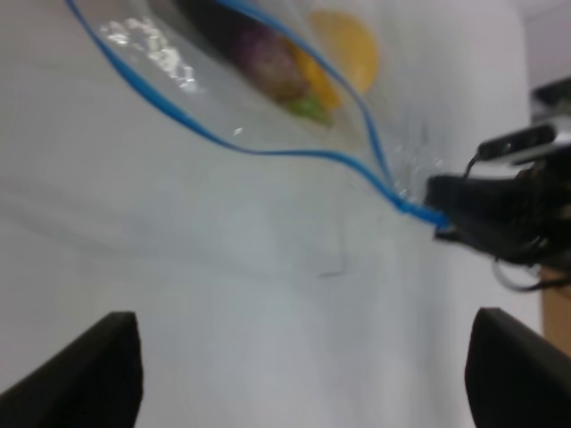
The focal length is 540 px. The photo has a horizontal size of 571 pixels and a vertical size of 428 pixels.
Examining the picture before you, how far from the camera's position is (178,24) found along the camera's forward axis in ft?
1.133

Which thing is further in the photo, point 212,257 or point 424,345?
point 424,345

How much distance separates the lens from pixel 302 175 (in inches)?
15.61

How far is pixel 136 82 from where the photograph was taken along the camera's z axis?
32.0 cm

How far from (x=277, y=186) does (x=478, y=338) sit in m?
0.269

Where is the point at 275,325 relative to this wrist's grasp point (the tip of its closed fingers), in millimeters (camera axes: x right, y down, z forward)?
(-13, 41, 230)

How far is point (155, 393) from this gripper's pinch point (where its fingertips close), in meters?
0.195

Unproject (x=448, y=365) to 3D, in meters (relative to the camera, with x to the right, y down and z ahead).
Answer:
(0.135, 0.126, 0.466)

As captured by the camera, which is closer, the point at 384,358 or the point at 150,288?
the point at 150,288

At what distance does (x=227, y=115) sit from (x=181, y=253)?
0.330 ft

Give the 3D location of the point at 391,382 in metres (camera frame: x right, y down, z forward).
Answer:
(0.077, 0.127, 0.415)

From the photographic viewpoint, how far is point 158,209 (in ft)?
1.023

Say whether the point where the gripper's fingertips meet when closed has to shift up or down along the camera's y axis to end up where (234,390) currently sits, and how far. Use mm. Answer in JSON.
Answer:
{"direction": "down", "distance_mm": 74}

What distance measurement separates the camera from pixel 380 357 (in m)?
0.414

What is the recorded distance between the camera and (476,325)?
0.388 ft

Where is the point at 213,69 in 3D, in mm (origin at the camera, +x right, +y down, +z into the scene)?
(-50, -98, 357)

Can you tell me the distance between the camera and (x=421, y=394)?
43.5cm

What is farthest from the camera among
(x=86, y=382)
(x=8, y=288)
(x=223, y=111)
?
(x=223, y=111)

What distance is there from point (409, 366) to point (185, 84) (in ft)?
0.900

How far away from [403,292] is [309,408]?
135 millimetres

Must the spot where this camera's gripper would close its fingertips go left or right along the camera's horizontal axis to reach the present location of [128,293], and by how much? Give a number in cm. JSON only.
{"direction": "left", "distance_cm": 9.0}

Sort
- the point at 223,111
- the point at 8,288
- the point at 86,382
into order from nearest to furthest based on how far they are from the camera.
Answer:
the point at 86,382 → the point at 8,288 → the point at 223,111

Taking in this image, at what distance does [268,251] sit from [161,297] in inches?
3.33

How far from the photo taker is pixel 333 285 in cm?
39.5

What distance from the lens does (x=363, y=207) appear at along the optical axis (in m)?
0.435

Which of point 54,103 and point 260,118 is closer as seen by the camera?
point 54,103

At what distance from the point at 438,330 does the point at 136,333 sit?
1.274 ft
